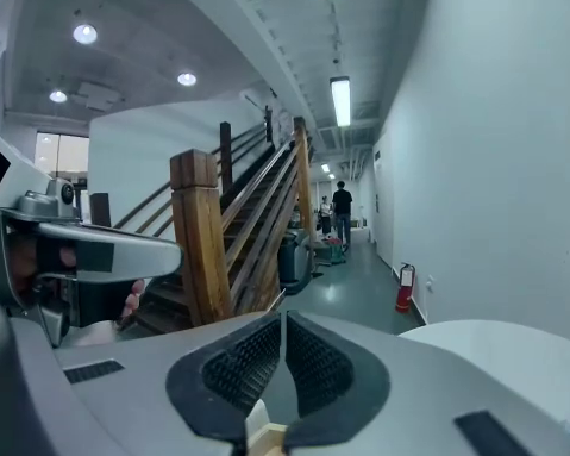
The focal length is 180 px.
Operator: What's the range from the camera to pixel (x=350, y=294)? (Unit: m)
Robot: 2.1
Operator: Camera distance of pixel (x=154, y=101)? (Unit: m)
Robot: 1.8
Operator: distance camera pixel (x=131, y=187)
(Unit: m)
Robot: 1.7
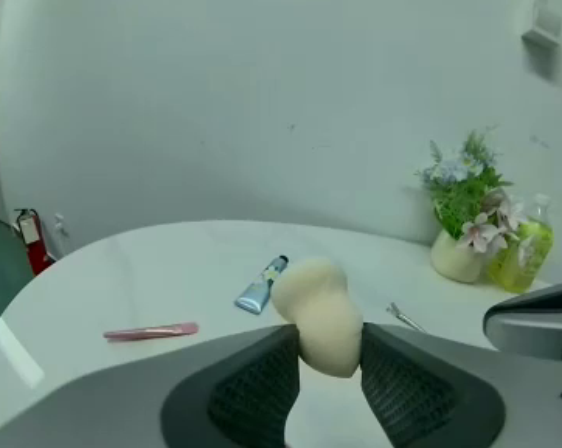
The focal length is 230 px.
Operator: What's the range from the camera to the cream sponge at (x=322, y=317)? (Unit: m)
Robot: 0.1
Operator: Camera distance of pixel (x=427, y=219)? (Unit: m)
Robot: 0.5
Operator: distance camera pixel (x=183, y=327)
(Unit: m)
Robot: 0.3
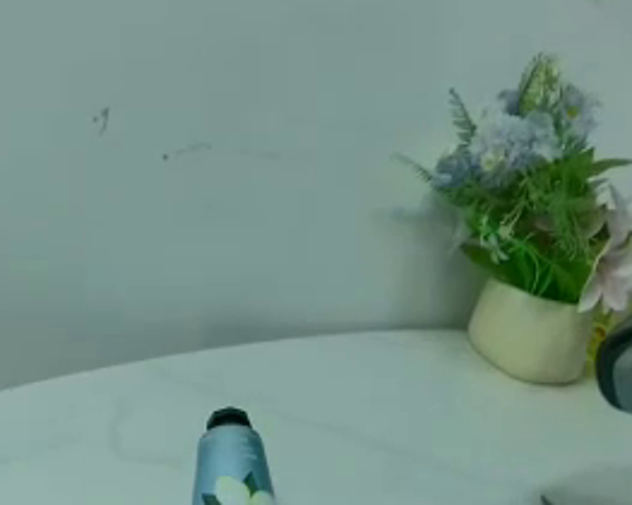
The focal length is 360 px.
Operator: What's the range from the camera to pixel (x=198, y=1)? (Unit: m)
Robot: 0.3
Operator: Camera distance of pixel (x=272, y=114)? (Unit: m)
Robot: 0.3
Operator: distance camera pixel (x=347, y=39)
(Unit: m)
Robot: 0.4
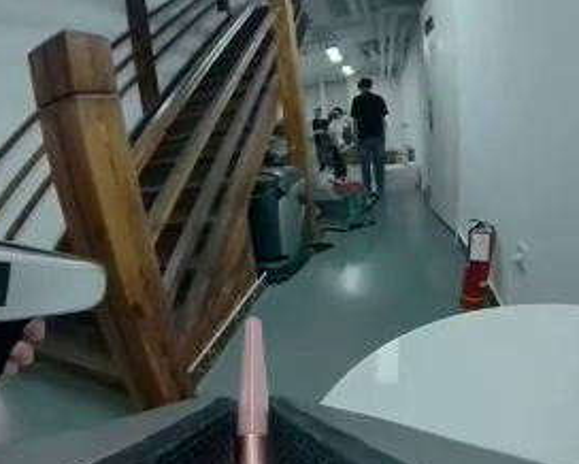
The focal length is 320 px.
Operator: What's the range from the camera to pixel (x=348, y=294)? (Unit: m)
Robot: 2.1
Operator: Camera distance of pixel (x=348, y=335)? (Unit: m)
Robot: 1.6
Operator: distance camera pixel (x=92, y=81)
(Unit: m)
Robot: 0.7
